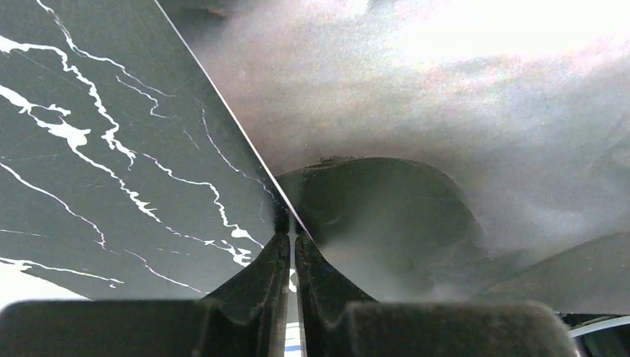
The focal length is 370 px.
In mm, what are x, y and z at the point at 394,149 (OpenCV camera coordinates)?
(22, -8, 102)

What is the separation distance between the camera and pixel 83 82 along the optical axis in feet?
0.274

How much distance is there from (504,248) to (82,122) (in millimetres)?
153

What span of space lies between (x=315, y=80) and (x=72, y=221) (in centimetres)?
10.9

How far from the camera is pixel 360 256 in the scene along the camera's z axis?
0.499ft

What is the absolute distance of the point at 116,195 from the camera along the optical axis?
0.119 metres

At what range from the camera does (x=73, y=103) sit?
88mm

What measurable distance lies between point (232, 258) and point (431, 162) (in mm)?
96

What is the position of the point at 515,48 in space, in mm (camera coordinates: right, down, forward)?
(42, -27, 78)

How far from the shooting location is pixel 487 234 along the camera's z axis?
13.9 cm

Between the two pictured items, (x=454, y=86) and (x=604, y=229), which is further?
(x=604, y=229)

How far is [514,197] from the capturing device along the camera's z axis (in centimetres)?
12.2

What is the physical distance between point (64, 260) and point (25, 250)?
1.5 cm

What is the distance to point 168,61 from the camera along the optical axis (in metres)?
0.080

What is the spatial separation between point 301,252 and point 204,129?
0.162ft

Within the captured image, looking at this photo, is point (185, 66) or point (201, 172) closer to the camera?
point (185, 66)

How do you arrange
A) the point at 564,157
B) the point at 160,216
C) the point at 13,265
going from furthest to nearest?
1. the point at 13,265
2. the point at 160,216
3. the point at 564,157

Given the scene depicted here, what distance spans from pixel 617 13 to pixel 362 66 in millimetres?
49

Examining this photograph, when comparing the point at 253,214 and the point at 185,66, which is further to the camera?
the point at 253,214

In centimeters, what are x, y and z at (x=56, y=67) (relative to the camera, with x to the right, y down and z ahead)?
(-5.9, -2.5, 8.0)

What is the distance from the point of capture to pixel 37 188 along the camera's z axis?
114mm

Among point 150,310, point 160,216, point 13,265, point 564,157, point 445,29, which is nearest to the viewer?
point 150,310

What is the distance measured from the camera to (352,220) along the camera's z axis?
13.1 cm
